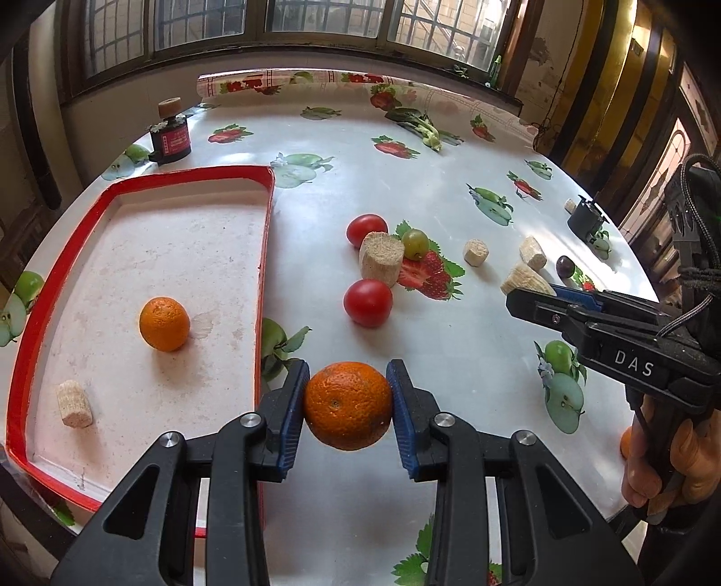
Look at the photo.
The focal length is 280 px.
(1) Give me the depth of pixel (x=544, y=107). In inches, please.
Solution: 37.6 inches, roughly.
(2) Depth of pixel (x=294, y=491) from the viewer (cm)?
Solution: Estimated at 12.2 centimetres.
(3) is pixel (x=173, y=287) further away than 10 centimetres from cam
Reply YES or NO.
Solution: YES
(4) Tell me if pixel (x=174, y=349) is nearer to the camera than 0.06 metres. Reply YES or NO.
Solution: NO
